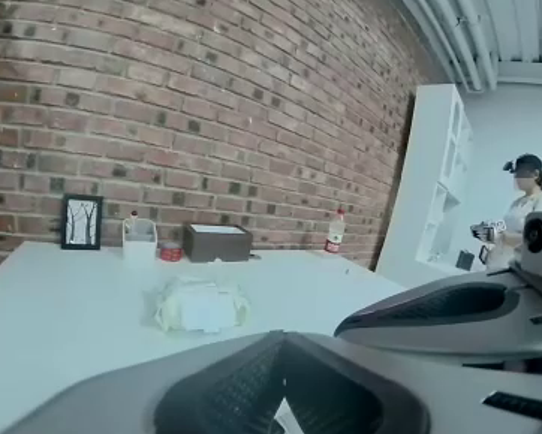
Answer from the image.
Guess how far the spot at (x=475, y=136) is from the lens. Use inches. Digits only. 69.1
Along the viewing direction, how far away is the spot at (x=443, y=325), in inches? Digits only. 3.0
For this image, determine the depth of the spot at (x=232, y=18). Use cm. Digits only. 62.3
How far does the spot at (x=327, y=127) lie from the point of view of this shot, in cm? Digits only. 96.9
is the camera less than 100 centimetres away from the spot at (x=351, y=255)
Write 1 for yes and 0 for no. 0
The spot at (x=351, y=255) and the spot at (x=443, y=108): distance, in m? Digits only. 1.106
